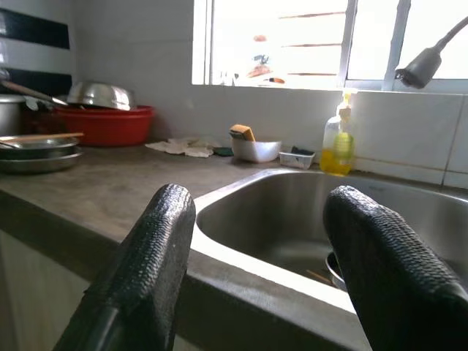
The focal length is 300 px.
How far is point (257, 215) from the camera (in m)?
0.595
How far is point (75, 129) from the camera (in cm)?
83.0
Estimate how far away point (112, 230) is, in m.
0.344
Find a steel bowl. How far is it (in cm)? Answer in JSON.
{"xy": [96, 94], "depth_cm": 84.0}
